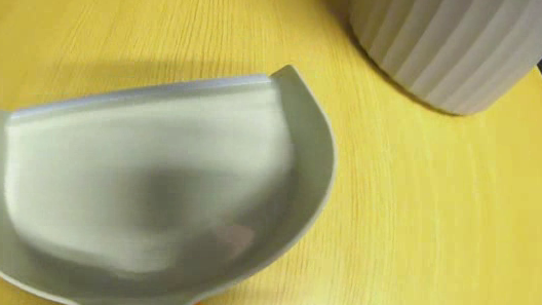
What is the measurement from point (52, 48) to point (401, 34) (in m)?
0.31

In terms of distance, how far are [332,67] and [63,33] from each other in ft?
0.83

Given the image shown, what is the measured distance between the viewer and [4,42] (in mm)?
232

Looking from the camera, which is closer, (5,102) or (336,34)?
(5,102)

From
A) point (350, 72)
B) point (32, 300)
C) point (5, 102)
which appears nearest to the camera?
point (32, 300)

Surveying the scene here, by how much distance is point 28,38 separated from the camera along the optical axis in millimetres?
239

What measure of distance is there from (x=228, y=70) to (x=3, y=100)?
0.19 m

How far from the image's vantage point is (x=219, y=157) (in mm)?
180

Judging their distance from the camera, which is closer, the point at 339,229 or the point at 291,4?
the point at 339,229

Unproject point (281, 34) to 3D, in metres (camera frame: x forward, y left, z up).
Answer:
(0.289, -0.018, 0.121)

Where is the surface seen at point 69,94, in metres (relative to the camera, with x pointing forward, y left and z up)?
(0.218, 0.154, 0.054)

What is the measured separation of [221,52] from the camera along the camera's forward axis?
26.4 centimetres

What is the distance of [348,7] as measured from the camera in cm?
33.5

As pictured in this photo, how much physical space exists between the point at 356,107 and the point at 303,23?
0.11 meters

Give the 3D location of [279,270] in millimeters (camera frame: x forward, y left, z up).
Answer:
(190, -10, -79)

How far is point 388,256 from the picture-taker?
0.21 metres

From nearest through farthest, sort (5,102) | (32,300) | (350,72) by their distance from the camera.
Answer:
(32,300)
(5,102)
(350,72)

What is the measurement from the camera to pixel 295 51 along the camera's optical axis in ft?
0.92

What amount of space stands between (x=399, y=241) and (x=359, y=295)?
2.01 inches

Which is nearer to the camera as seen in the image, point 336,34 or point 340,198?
point 340,198

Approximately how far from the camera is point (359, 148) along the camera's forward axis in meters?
0.24

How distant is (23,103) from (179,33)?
15.3 centimetres

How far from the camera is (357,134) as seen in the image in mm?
251
